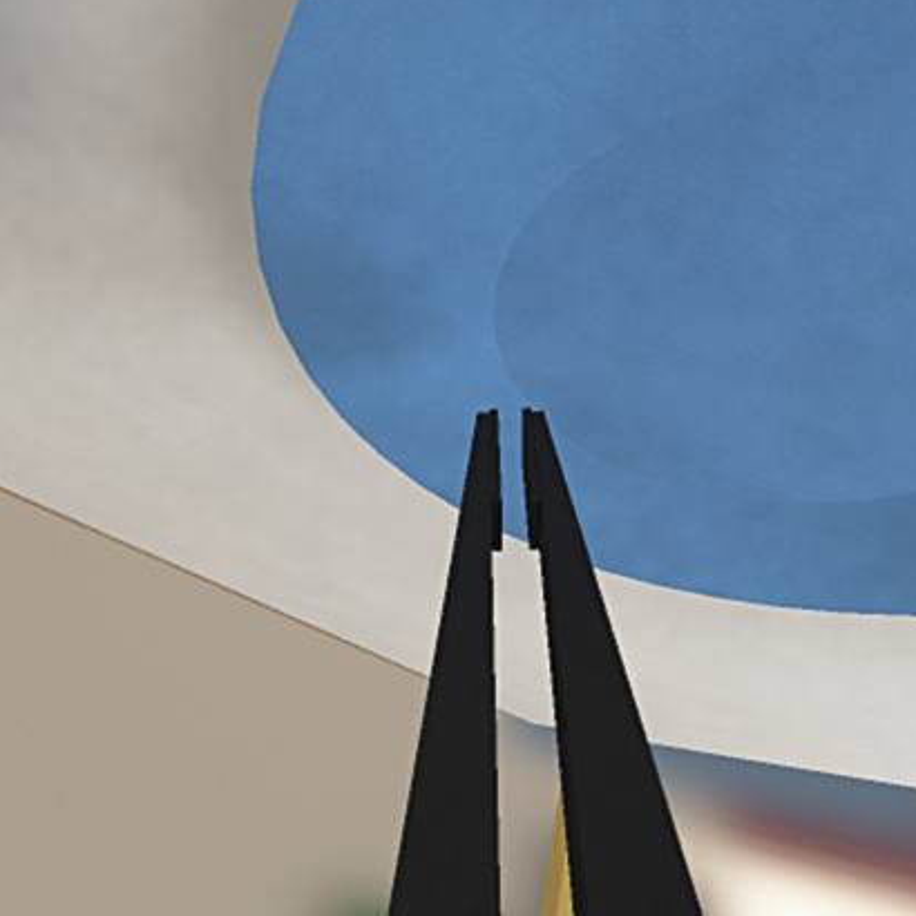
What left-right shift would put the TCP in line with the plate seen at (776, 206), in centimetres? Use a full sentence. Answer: The sideways correction needed to align the end effector with the plate seen at (776, 206) is 4.7 centimetres right.
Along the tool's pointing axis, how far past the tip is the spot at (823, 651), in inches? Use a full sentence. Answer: Along where the gripper points, the separation between its tips and the spot at (823, 651) is 2.0 inches.
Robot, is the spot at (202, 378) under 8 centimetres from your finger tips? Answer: No.
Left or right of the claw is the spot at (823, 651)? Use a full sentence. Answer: To line up with the spot at (823, 651), the gripper must shift right.
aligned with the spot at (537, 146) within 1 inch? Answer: No.
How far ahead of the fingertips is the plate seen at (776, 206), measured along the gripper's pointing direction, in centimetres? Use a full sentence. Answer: Along the gripper's pointing direction, the plate seen at (776, 206) lies ahead of the fingertips by 0.6 centimetres.
